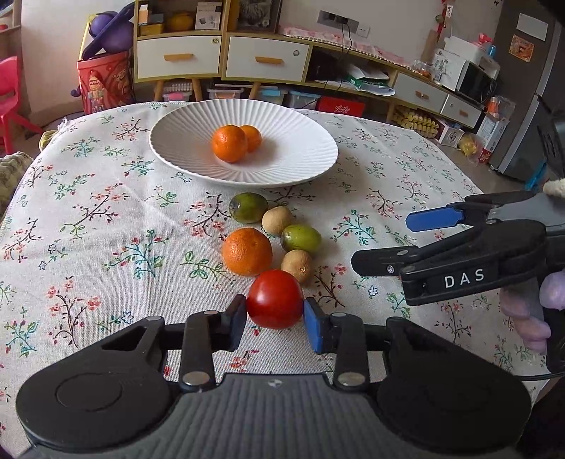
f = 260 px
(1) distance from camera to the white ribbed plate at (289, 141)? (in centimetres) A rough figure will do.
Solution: 31 centimeters.
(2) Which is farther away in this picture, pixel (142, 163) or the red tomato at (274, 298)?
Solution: Pixel (142, 163).
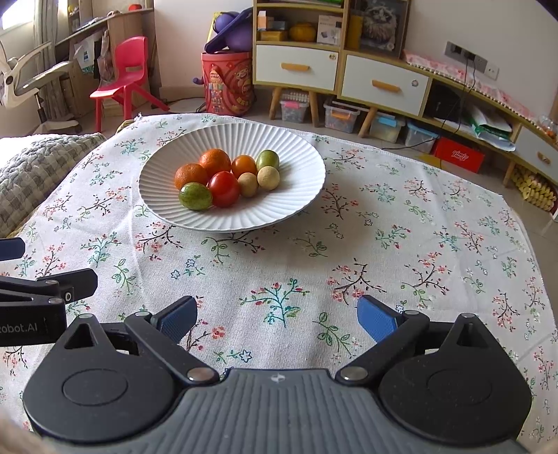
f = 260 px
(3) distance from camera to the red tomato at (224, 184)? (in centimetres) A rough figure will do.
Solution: 25 centimeters.
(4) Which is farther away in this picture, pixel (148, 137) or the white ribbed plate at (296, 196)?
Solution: Pixel (148, 137).
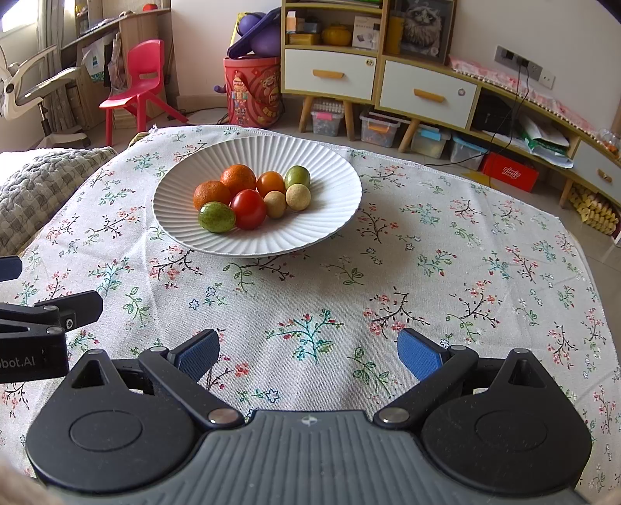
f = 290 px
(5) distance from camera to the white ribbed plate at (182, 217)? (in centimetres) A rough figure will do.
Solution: 25 centimeters.
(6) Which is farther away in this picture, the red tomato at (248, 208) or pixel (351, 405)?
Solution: The red tomato at (248, 208).
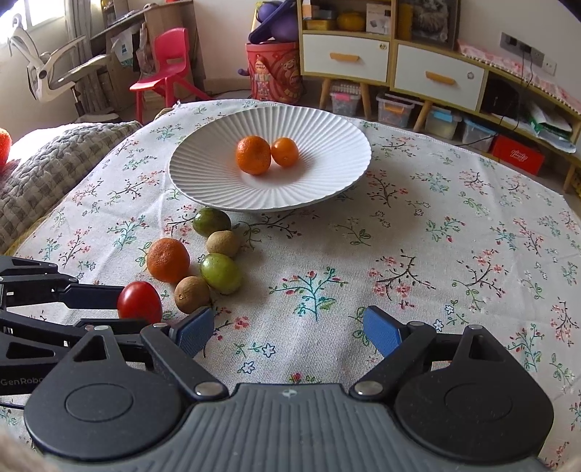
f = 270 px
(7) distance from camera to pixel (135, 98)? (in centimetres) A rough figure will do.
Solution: 150 centimeters.
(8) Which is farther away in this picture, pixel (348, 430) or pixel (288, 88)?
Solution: Pixel (288, 88).
